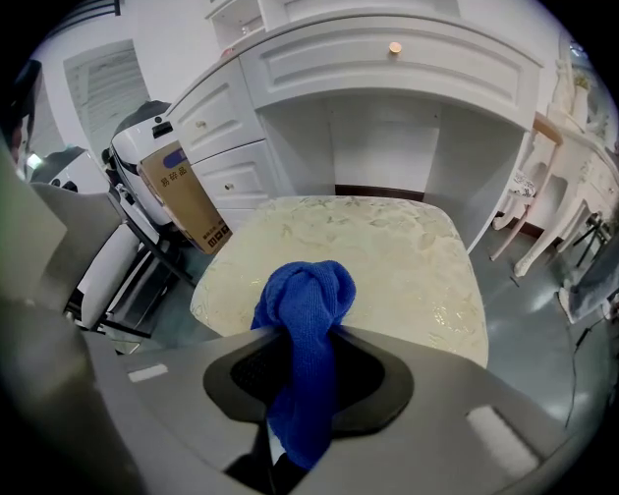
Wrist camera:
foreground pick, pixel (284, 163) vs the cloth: the cloth
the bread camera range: not in frame
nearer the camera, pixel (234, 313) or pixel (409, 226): pixel (234, 313)
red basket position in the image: no red basket visible
